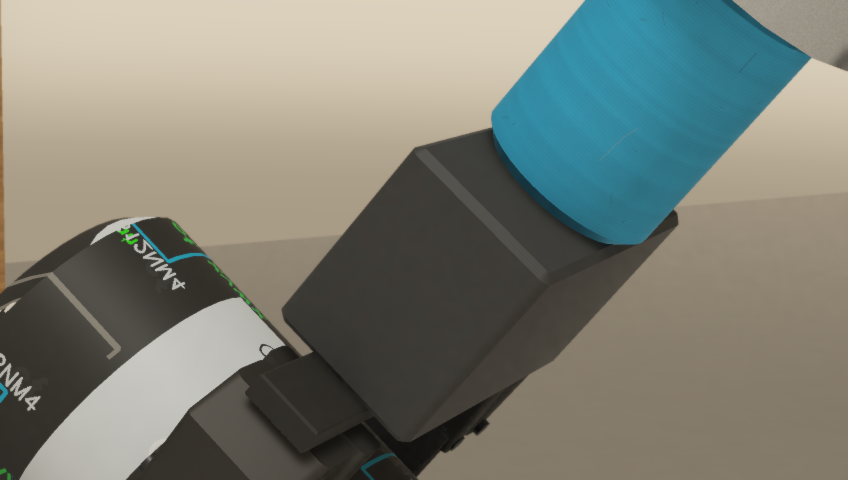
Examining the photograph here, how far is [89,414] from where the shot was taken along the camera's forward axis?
0.425 meters

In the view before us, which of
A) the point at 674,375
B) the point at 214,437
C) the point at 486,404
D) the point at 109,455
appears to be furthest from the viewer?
the point at 674,375

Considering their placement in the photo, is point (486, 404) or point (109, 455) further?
point (486, 404)

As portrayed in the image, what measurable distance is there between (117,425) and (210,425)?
0.054 m

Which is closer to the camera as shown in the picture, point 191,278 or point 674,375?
point 191,278

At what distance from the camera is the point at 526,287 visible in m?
0.370

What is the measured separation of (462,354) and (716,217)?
4938 millimetres

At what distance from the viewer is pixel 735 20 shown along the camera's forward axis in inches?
14.46

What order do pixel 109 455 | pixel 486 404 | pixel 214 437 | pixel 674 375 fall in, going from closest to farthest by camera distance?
pixel 214 437 → pixel 109 455 → pixel 486 404 → pixel 674 375

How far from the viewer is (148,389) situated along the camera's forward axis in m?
0.426

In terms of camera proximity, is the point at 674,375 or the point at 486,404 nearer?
the point at 486,404

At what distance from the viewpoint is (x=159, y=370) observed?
42.8 cm

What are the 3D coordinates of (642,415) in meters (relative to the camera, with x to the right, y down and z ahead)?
(0.385, 0.309, 3.502)

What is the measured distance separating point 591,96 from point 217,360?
0.108 metres

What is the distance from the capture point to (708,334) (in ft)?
13.333

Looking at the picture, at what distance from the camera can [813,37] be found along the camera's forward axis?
1.187 feet

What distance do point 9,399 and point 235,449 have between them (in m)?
0.078

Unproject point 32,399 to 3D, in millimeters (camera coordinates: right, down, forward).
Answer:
(-84, 34, 428)

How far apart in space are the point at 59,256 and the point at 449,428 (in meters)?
0.101

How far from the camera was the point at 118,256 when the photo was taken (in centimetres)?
43.9

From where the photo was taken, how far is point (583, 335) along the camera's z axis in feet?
13.211

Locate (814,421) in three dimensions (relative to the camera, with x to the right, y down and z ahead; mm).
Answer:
(687, 319, 3497)
